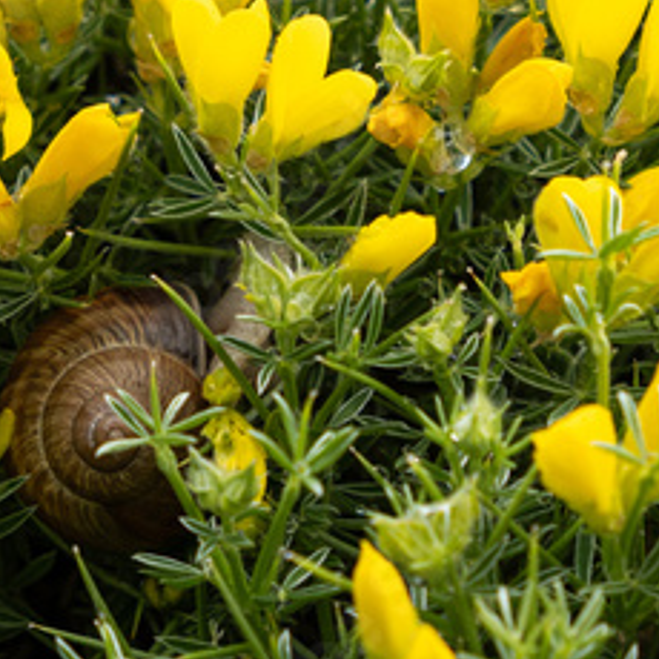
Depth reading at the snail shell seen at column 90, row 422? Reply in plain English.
That's 0.25 metres.

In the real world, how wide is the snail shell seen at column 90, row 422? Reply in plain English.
Around 0.03 metres, I'd say.

